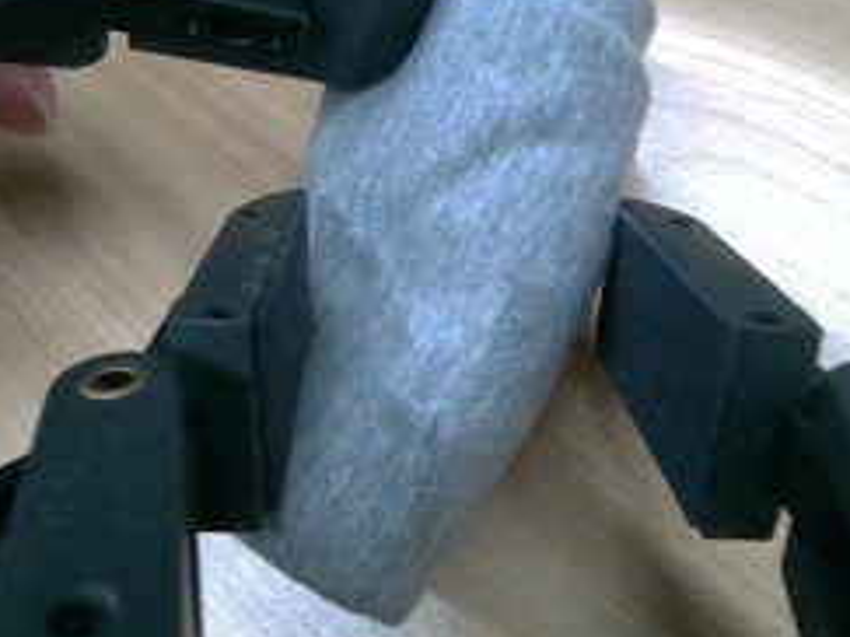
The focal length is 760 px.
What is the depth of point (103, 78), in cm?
17.0
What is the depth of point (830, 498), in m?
0.061
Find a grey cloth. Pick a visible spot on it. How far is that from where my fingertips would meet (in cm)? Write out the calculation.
Where the fingertips would meet: at (454, 275), depth ≈ 11.2 cm
Grey cloth: at (470, 159), depth ≈ 8.3 cm
Forward = object depth - fingertip depth = 8.3 - 11.2 = -2.9 cm
Right of the fingertips ≈ 0.0 cm
Down from the fingertips ≈ -1.4 cm
Straight-line distance = √(forward² + right² + down²) = √((-2.9)² + 0.0² + (-1.4)²) = 3.2 cm
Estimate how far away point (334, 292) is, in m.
0.085
